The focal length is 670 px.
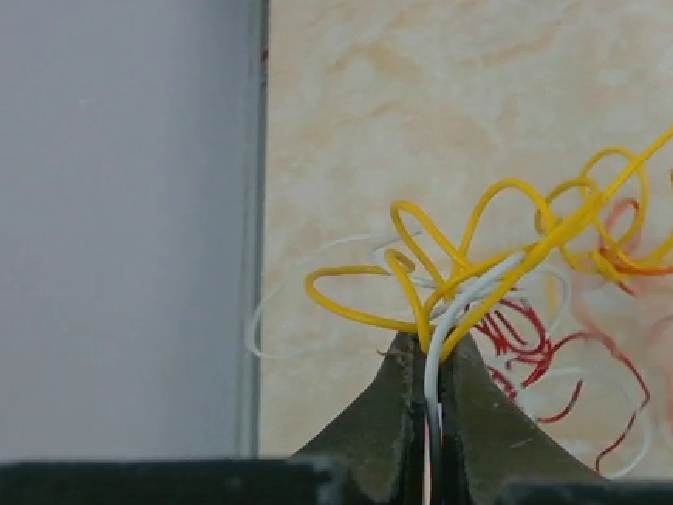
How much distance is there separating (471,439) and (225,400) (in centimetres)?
41.9

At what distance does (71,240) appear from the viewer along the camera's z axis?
40.6 cm

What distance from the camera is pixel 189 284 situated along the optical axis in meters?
0.481

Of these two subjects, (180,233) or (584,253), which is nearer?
(584,253)

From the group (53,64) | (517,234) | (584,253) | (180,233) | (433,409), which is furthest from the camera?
(180,233)

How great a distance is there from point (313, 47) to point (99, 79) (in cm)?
15.7

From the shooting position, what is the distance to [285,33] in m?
0.542

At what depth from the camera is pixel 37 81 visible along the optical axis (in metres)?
0.410

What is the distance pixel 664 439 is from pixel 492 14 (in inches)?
11.72

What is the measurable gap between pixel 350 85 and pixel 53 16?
0.190 m

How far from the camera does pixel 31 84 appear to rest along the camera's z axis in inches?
15.95

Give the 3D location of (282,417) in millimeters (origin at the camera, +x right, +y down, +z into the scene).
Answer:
(-32, 104, 429)

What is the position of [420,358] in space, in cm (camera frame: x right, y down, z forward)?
(1.5, 1.9, 12.1)

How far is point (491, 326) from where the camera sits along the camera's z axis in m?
0.377

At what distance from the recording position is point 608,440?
12.93 inches

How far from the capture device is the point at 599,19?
0.410m

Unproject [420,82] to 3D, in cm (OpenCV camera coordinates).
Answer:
(5.9, -11.8, 46.3)

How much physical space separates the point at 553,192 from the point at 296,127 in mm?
204

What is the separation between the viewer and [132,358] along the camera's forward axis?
1.396ft

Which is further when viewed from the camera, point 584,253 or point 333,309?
point 333,309

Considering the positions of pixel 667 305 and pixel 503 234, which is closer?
pixel 667 305

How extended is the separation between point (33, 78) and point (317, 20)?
21.5 cm

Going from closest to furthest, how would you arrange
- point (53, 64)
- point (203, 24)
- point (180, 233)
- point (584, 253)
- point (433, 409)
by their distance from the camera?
point (433, 409) → point (584, 253) → point (53, 64) → point (180, 233) → point (203, 24)
